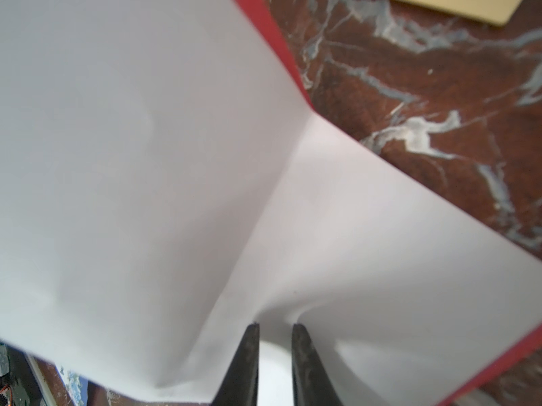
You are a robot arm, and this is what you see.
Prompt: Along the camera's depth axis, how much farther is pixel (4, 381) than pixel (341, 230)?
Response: 8.3 inches, approximately.

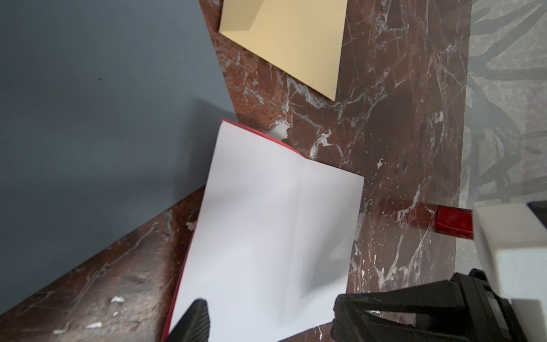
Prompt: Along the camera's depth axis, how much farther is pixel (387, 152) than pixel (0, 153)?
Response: 8.1 inches, approximately.

